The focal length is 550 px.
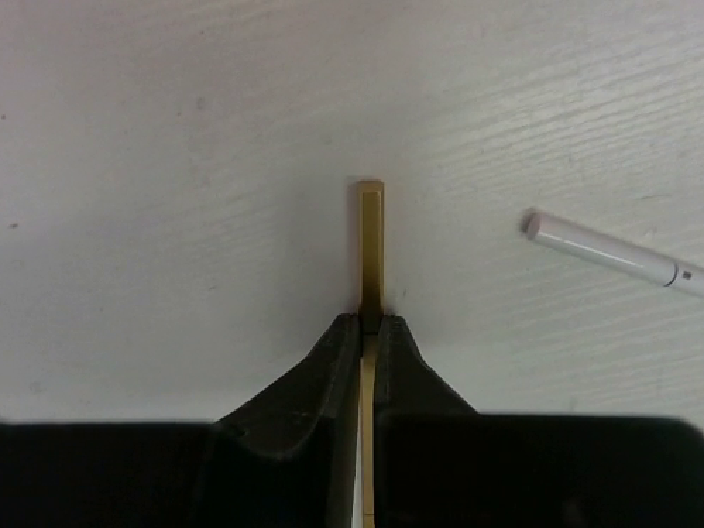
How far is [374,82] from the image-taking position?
121mm

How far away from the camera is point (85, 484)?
0.107 ft

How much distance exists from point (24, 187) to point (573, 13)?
0.428 feet

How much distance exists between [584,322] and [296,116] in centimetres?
9.5

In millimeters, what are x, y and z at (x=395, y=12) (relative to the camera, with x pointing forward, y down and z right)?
(114, -52, 9)

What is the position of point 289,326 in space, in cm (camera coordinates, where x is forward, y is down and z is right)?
(15.3, 1.7, -1.7)

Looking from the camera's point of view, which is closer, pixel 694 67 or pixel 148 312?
pixel 694 67

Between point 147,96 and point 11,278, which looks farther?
point 11,278

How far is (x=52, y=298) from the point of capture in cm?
15.0

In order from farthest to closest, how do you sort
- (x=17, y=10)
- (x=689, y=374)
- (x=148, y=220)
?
(x=689, y=374)
(x=148, y=220)
(x=17, y=10)

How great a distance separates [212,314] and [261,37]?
0.072m

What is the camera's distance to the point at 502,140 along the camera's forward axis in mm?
126

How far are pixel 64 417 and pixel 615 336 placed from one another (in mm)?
165

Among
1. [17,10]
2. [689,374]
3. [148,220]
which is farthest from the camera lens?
[689,374]

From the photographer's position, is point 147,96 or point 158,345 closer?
point 147,96

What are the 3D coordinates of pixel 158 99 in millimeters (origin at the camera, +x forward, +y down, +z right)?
(124, -36, -42)

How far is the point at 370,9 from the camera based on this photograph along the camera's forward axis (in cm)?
11.4

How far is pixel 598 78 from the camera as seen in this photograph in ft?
0.389

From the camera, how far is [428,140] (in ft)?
0.416

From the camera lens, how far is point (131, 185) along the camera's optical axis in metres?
0.134

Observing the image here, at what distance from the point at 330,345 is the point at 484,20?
2.99 inches

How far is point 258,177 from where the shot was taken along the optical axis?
13.2cm

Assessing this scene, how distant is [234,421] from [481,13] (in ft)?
0.305
